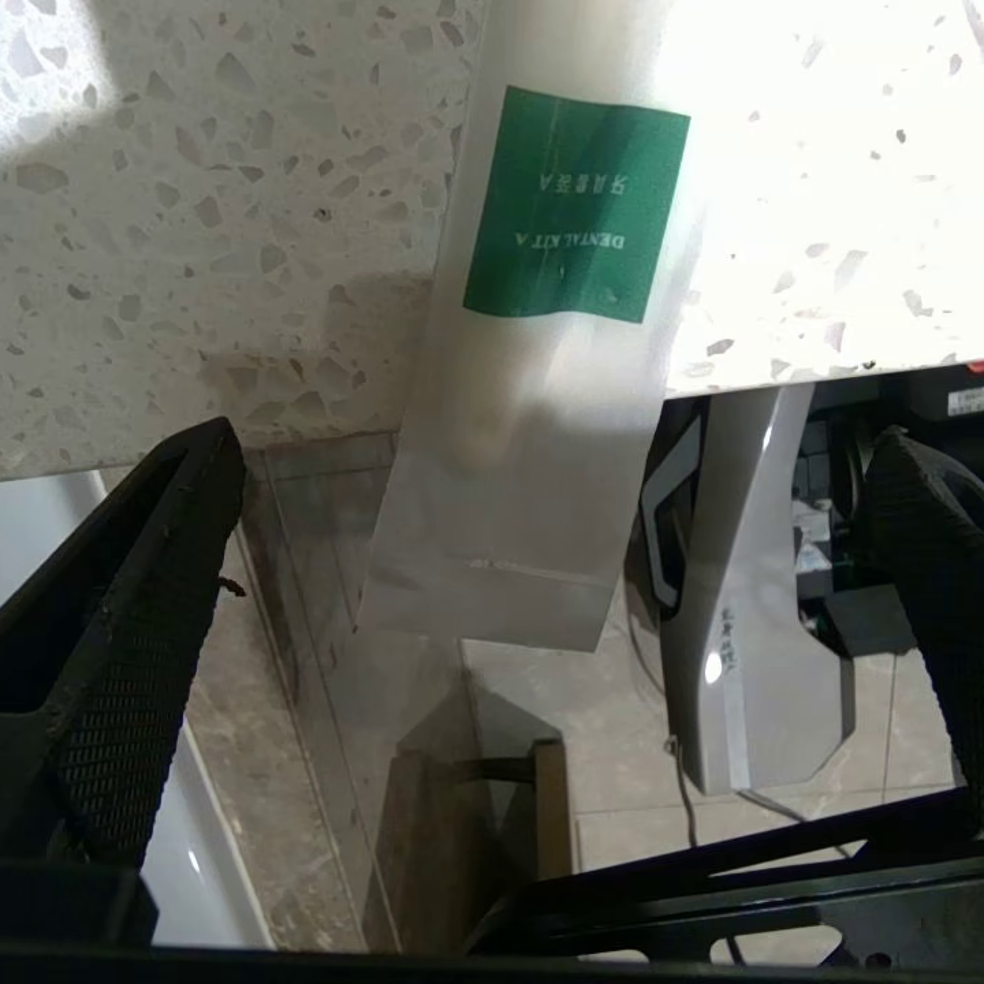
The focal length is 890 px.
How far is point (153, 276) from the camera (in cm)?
13.1
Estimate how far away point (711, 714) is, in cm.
90.0
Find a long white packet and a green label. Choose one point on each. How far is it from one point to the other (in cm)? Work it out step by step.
Long white packet: pixel (571, 234), depth ≈ 11.8 cm
Green label: pixel (584, 166), depth ≈ 11.3 cm
Offset across the image ≈ 0.8 cm
Depth offset = 11.8 − 11.3 = 0.5 cm
Distance = √(offset across the image² + depth offset²) = √(0.8² + 0.5²) = 0.9 cm
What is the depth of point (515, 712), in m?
1.279
